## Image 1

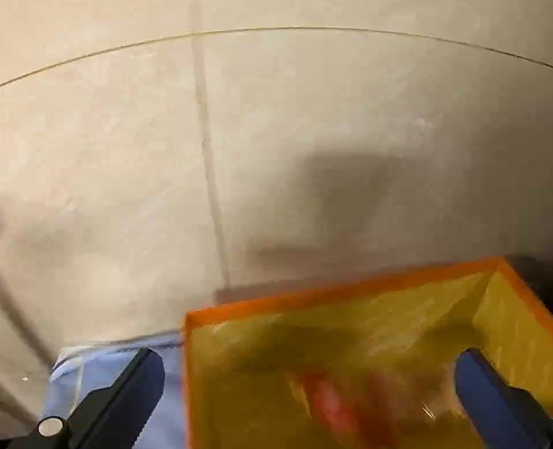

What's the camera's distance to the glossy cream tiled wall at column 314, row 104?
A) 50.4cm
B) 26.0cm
B
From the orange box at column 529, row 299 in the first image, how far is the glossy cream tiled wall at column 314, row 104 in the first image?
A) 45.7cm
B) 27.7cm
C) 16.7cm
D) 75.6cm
B
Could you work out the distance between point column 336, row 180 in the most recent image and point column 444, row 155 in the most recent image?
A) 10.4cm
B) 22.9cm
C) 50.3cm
A
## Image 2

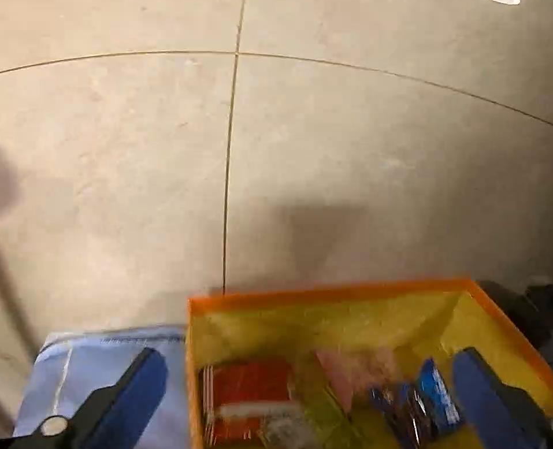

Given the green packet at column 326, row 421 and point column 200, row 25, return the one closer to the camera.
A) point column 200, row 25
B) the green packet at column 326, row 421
A
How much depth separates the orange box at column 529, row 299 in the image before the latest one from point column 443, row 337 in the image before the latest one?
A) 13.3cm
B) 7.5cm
B
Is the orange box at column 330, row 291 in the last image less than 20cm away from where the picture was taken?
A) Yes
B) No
B
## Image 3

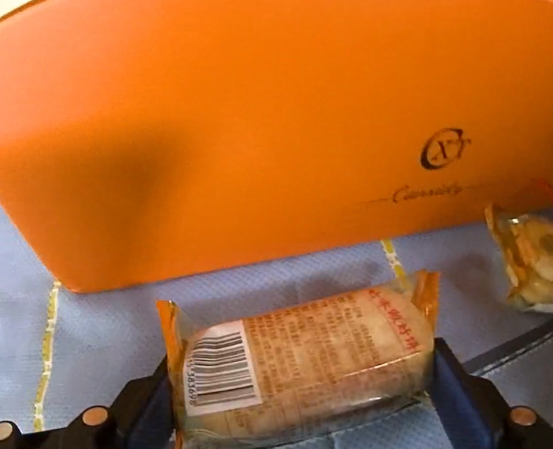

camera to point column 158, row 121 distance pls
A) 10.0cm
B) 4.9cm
A
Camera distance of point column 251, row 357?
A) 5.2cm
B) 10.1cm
B
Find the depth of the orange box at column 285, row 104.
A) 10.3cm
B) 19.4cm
A
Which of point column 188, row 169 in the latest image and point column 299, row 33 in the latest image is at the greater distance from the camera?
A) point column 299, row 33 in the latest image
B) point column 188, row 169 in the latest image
B
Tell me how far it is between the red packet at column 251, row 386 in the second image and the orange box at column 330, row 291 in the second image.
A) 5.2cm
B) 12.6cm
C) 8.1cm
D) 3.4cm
B
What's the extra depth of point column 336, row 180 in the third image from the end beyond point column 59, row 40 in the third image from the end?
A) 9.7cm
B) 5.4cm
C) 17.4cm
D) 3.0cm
A
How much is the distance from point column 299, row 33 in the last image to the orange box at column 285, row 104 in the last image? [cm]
2.3cm
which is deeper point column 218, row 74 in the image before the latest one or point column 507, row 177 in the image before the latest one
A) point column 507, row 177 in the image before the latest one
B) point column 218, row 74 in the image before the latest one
A
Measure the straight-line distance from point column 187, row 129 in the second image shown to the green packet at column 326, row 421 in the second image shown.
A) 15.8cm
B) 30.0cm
B
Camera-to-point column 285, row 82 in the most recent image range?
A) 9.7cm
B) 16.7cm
A
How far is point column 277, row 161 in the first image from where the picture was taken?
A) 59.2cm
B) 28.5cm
B
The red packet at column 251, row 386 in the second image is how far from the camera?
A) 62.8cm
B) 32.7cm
B
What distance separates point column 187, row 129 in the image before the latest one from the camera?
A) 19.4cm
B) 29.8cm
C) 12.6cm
B
